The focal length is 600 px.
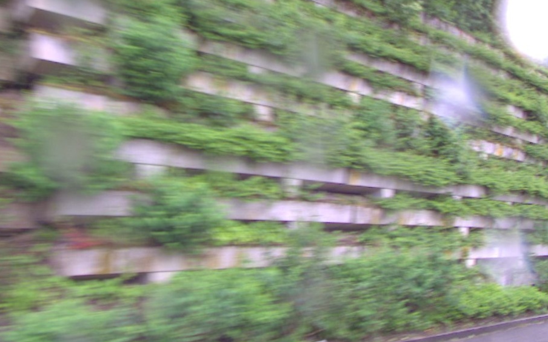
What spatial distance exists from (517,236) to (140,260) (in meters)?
9.22

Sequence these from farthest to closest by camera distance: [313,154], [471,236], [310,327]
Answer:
[471,236]
[313,154]
[310,327]

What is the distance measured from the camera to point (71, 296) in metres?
5.05

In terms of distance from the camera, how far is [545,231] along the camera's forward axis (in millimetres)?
14240

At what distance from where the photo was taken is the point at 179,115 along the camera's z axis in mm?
7641

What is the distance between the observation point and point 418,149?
11575 millimetres

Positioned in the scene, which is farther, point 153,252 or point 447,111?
point 447,111

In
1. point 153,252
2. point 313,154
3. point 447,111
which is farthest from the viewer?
point 447,111

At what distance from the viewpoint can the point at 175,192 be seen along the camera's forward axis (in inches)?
253

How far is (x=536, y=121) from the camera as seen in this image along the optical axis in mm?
16545

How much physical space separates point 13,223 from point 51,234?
0.43m

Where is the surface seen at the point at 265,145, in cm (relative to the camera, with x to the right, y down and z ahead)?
(-13, -31, 799)

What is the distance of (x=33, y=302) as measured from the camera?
526 cm

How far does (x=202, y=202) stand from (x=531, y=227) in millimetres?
10301

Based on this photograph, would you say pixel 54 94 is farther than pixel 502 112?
No

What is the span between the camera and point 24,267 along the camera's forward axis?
5677 millimetres

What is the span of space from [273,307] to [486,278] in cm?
666

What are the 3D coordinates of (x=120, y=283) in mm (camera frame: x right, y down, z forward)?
(-1677, 1177, 6361)

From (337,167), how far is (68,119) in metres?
4.65

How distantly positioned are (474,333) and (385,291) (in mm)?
1993

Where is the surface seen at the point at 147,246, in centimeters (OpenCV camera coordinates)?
(-137, 78, 635)

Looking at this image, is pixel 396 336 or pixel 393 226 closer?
pixel 396 336

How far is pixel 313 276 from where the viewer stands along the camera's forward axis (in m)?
8.02
